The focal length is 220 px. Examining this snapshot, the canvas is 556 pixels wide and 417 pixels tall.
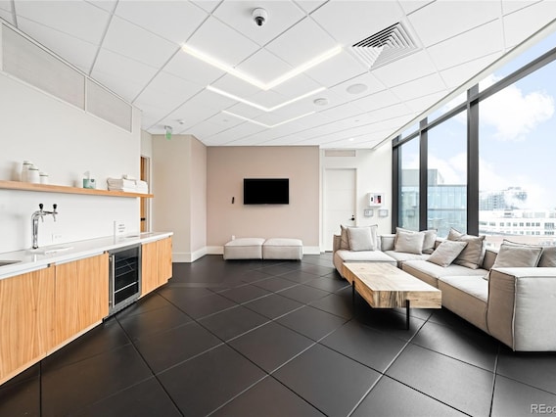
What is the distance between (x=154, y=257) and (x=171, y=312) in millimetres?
973

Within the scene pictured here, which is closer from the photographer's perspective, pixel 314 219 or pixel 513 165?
pixel 513 165

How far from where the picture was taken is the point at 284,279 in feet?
12.7

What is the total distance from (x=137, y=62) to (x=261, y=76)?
4.76 feet

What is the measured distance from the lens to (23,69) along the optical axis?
2.17 meters

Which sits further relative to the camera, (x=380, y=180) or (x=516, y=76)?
(x=380, y=180)

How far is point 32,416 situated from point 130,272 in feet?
5.32

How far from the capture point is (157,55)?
2451mm

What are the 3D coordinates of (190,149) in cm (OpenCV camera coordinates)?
(-201, -137, 508)

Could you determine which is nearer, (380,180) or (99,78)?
(99,78)

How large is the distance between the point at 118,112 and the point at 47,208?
172 cm

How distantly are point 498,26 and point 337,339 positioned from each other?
3.34 m

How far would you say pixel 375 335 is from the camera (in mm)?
2139

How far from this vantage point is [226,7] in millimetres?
1862

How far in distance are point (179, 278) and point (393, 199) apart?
18.9 ft

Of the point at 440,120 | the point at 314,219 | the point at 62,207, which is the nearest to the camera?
the point at 62,207

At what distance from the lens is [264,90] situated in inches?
124

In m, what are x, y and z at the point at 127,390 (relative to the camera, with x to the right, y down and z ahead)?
(-1.03, 1.24, 1.52)

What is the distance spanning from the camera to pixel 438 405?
1.35 m

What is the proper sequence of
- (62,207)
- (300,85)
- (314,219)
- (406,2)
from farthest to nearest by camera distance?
(314,219)
(300,85)
(62,207)
(406,2)

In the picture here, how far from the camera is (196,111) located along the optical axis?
3.84m

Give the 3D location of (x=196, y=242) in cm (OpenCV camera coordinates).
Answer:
(-199, 82, 539)

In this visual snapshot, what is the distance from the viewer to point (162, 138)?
16.7ft
